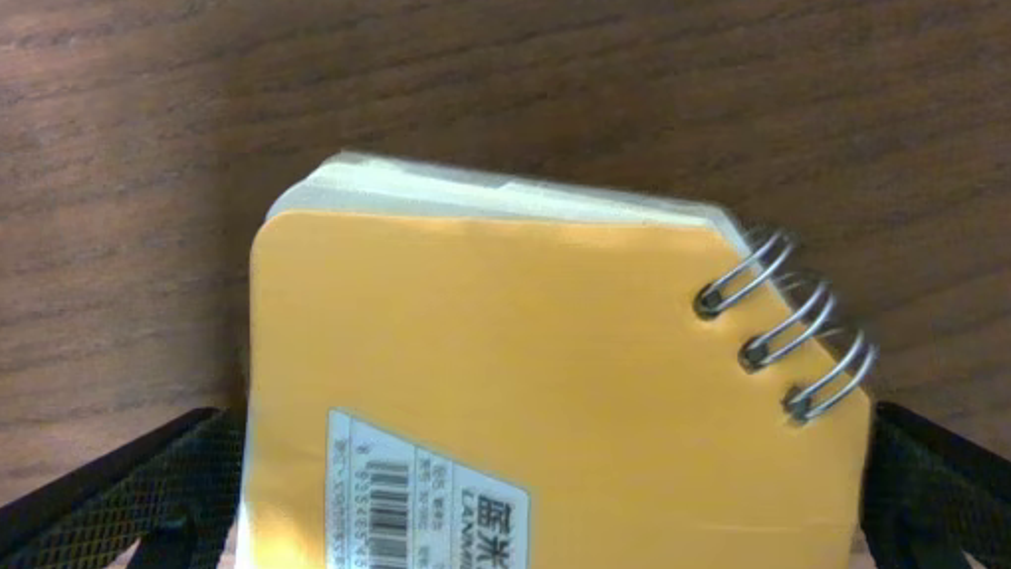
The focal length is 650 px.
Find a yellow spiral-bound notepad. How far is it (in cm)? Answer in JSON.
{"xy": [530, 385], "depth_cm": 7.7}
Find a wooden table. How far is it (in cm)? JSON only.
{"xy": [506, 4], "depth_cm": 9.2}
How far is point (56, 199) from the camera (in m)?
0.10
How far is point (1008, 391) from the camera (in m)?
0.10
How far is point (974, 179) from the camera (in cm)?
9.2
